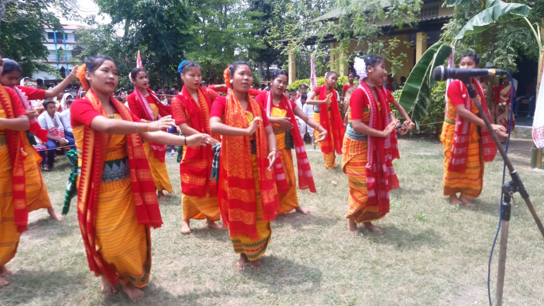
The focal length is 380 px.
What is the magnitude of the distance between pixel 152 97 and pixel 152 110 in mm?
197

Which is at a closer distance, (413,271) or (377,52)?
(413,271)

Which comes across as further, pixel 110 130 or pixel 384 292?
pixel 384 292

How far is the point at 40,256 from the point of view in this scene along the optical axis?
13.3 feet

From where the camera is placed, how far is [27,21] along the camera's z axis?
1664 cm

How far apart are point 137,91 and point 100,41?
15.6 m

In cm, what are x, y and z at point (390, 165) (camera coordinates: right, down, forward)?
(131, 14, 423)

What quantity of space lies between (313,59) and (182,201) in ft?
24.2

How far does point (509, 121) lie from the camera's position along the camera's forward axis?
2.73 meters

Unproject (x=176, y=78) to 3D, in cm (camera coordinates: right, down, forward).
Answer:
(-497, -388, 2003)

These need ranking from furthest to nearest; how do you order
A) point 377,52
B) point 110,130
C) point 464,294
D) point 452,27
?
1. point 377,52
2. point 452,27
3. point 464,294
4. point 110,130

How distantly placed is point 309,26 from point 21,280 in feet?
56.2

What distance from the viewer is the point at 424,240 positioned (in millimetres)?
4203

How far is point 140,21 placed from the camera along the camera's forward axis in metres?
17.6

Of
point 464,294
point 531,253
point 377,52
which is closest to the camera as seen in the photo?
point 464,294

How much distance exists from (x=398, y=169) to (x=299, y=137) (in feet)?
11.8

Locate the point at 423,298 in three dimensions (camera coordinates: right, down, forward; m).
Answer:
(1.21, 1.16, 3.07)

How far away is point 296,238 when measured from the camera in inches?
171

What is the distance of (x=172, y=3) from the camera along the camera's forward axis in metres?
17.6

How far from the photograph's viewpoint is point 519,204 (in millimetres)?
5109

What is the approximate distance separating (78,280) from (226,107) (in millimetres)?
2071

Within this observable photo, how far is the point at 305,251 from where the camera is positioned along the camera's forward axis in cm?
401

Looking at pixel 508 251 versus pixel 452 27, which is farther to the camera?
pixel 452 27
